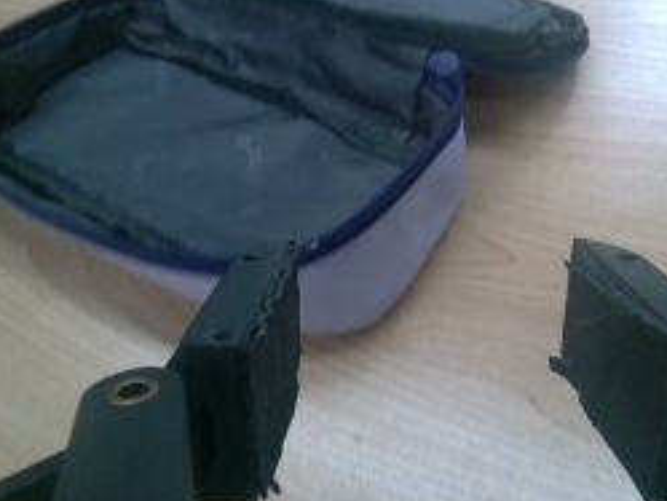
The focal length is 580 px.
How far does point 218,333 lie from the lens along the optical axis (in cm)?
7.5

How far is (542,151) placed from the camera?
9.21 inches

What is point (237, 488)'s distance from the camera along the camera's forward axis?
76 mm

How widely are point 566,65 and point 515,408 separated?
0.171 meters

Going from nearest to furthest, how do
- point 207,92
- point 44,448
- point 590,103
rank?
point 44,448 < point 590,103 < point 207,92

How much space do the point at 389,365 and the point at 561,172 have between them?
107 mm

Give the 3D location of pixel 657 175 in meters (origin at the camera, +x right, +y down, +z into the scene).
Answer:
(0.127, -0.030, 0.218)

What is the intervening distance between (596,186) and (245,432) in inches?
7.50

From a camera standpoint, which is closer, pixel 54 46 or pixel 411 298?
pixel 411 298

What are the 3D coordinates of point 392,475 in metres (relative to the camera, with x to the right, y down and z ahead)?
(0.017, 0.065, 0.168)

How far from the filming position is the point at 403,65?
0.235 meters

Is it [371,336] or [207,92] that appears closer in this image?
[371,336]

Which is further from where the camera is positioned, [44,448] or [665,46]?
[665,46]

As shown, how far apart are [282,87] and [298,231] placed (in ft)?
0.269

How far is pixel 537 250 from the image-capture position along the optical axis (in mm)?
206

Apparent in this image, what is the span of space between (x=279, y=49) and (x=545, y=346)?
0.174m

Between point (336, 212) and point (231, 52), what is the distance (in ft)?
0.359

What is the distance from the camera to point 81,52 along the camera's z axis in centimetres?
30.1

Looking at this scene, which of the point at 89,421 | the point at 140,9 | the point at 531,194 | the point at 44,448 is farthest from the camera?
the point at 140,9

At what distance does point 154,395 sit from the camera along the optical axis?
68mm

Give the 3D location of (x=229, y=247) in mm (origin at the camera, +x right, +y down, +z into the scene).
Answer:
(-38, -1, 218)

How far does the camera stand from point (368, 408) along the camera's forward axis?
0.181 metres

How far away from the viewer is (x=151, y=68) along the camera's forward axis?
11.58 inches
